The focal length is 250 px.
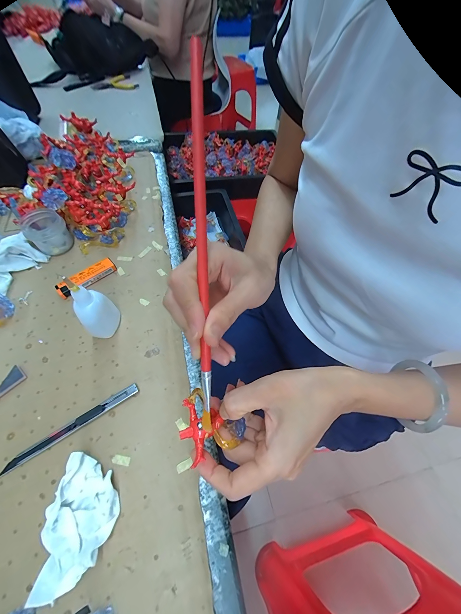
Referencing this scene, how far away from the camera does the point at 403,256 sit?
0.194 meters

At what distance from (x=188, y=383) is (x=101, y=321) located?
0.123 metres

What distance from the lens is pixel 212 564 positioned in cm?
21.6

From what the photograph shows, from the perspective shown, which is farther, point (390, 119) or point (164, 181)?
point (164, 181)

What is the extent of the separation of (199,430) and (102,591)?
153 mm

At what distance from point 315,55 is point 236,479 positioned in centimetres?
32.1

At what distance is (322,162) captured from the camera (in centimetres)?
21.2

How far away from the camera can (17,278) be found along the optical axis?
1.172 ft

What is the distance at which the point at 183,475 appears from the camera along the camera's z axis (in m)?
0.244

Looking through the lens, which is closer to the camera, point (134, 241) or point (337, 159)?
point (337, 159)

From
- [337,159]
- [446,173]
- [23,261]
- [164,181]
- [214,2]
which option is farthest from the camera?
[214,2]

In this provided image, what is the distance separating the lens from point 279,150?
0.313m

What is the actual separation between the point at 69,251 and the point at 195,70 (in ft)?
1.093

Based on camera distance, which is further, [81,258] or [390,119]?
[81,258]

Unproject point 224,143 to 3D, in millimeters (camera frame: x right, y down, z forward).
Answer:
(-23, -592, 893)

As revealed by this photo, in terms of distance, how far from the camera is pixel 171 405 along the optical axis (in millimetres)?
275

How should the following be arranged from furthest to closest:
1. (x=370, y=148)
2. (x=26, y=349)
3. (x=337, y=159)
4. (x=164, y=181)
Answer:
1. (x=164, y=181)
2. (x=26, y=349)
3. (x=337, y=159)
4. (x=370, y=148)

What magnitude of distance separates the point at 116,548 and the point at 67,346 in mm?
211

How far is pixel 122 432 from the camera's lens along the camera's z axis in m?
0.259

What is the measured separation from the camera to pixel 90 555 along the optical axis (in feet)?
0.641

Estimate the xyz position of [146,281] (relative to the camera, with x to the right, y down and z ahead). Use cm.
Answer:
(-12.1, -3.6, 35.7)

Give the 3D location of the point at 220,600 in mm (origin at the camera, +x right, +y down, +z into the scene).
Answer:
(-9, 245, 206)

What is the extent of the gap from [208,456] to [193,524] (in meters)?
0.087
